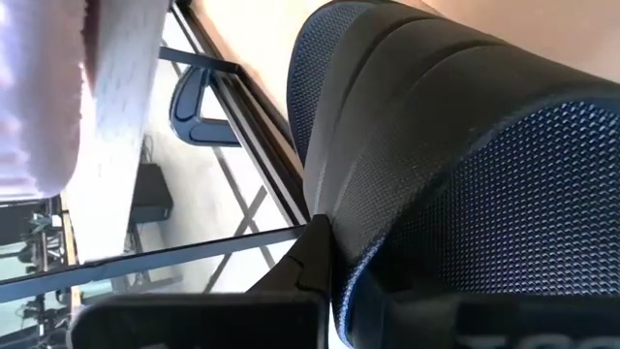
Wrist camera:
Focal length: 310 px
- What's the depth to pixel (559,94)?
1) 6.4 centimeters 2) 4.4 centimeters
- 1) 6.4 centimeters
- What's the depth to pixel (489,179)?
1) 3.0 centimeters 2) 17.2 centimeters 3) 5.3 centimeters 4) 9.6 centimeters
- 4) 9.6 centimeters
- What's the depth to pixel (548,266)?
1) 9.8 centimeters 2) 5.3 centimeters 3) 18.0 centimeters
- 1) 9.8 centimeters
- What's the depth to pixel (280,45)?
1) 11.6 centimeters 2) 17.2 centimeters 3) 25.5 centimeters
- 3) 25.5 centimeters
- What's the depth to pixel (445,138)?
1) 4.1 centimeters 2) 6.9 centimeters
- 2) 6.9 centimeters
- What's the depth to pixel (456,54)?
1) 24.9 centimeters 2) 43.0 centimeters 3) 8.3 centimeters 4) 14.4 centimeters
- 3) 8.3 centimeters
